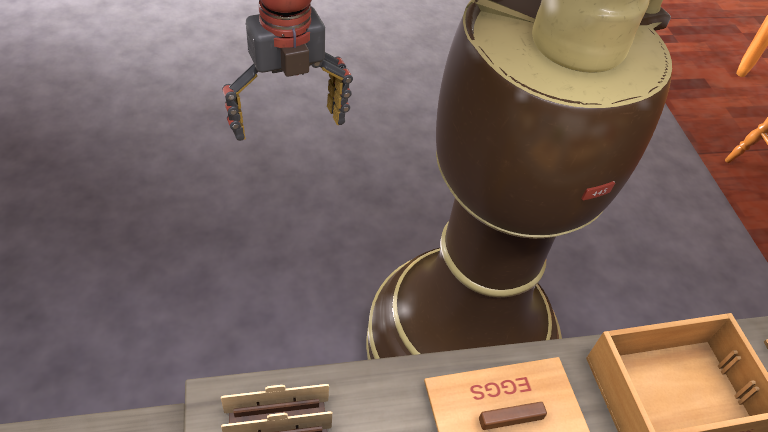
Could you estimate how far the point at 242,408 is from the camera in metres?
0.974

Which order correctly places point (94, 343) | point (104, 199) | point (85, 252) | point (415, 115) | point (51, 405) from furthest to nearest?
1. point (415, 115)
2. point (104, 199)
3. point (85, 252)
4. point (94, 343)
5. point (51, 405)

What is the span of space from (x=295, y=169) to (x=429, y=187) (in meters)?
0.480

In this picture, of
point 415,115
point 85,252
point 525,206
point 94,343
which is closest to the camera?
point 525,206

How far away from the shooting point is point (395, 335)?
1.760 metres

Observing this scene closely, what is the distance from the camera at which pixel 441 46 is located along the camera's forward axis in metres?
2.926

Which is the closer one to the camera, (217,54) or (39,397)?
(39,397)

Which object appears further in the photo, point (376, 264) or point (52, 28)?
point (52, 28)

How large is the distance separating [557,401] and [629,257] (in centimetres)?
135.0

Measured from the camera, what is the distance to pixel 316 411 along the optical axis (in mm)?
1000

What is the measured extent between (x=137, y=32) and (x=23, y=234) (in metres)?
1.086

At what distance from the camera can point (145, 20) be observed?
9.391ft

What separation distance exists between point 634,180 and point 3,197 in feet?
7.197

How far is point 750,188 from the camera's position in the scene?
8.294 feet

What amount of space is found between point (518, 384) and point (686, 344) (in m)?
0.310

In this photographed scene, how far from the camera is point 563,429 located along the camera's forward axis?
1008 mm

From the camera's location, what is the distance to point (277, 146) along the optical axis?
2.448 metres

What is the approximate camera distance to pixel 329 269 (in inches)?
83.45

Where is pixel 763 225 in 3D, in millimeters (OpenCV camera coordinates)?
(1362, 34, 2411)

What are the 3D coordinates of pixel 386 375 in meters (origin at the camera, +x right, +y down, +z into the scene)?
(0.004, 0.251, 1.056)

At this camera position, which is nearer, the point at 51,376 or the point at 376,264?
the point at 51,376

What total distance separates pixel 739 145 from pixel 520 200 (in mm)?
1775

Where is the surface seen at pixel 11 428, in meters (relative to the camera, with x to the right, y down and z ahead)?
(-0.572, 0.326, 1.032)
